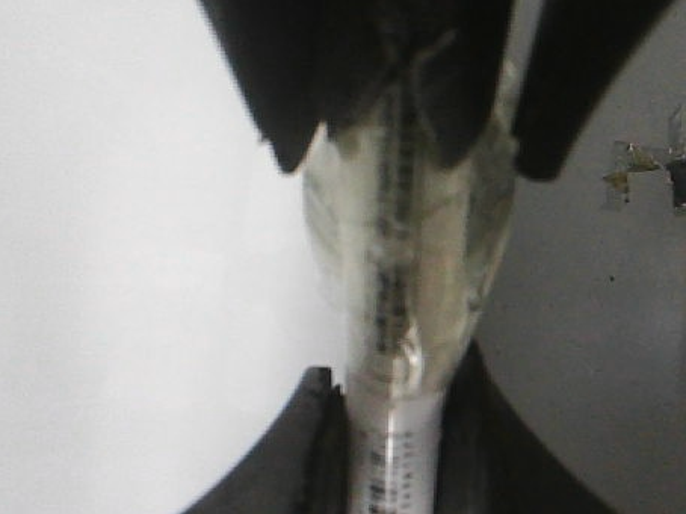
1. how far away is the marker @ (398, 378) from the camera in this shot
About 9.9cm.
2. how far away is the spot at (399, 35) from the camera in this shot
About 7.4cm.
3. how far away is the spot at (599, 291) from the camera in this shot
About 101.0cm.
